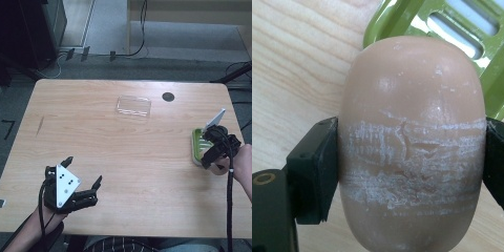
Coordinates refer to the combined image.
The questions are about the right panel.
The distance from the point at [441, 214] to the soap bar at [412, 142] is 0.03 m.
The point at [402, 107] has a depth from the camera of 0.07 m.
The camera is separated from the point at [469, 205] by 0.08 m.
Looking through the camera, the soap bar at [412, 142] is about 0.07 m away.
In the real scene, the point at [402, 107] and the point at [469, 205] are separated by 0.04 m, point to point.
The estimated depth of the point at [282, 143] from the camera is 0.17 m.
